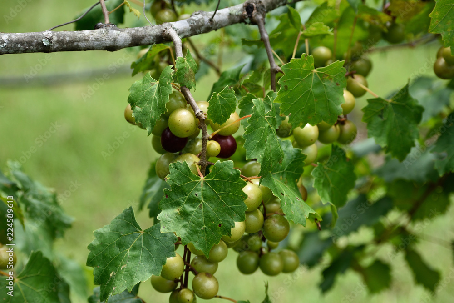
Figure out the length of the tree branch located at (189, 98).
Based on the photo, the length of the tree branch located at (189, 98) is estimated at 115mm.
I'd like to know the width of the grape leaf located at (203, 204).
The width across the grape leaf located at (203, 204) works out to 69mm.
Tell me the distance from the camera to the yellow-green grape located at (229, 128).
In this image, the depth of the yellow-green grape located at (229, 128) is roughly 472mm.
Estimate depth: the tree branch located at (189, 98).
Relative to the camera, the tree branch located at (189, 98) sits at a depth of 457mm.
